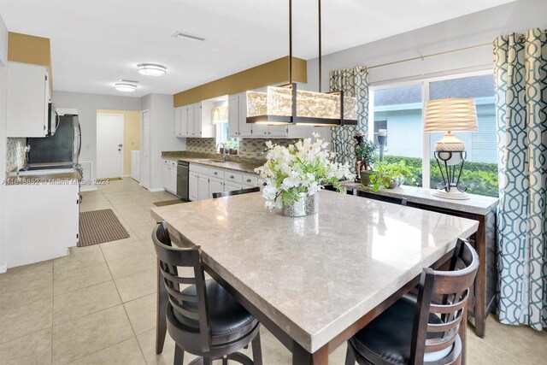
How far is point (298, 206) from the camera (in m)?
1.746
